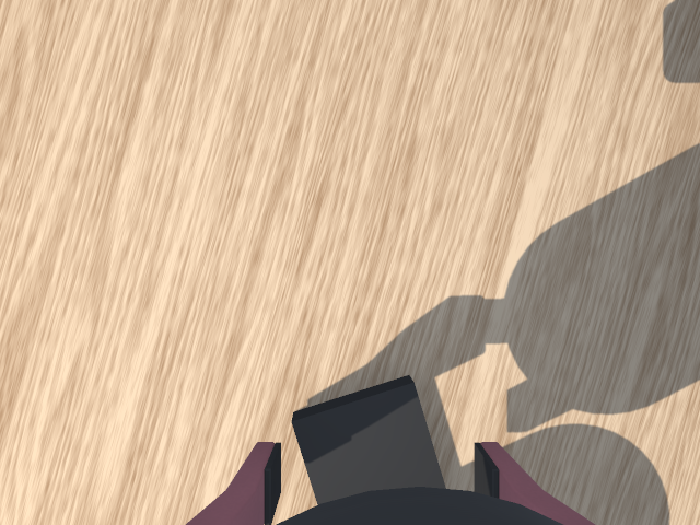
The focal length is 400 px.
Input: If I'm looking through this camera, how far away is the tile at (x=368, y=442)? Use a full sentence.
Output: The tile at (x=368, y=442) has a depth from the camera of 15.6cm.
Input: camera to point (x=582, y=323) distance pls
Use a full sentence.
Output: Seen from the camera, point (x=582, y=323) lies at a depth of 16.9cm.
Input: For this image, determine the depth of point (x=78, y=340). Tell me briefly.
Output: Point (x=78, y=340) lies at roughly 15.8cm from the camera.
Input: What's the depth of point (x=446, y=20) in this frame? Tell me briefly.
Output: The photo places point (x=446, y=20) at a depth of 16.2cm.
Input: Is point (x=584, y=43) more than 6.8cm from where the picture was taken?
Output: Yes
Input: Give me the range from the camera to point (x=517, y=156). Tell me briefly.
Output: Point (x=517, y=156) lies at roughly 16.5cm from the camera.
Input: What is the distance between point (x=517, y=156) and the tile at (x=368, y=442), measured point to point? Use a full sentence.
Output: As the crow flies, point (x=517, y=156) to the tile at (x=368, y=442) is 12.9cm.
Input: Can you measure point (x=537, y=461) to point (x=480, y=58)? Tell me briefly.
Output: Between point (x=537, y=461) and point (x=480, y=58), the distance is 16.9cm.
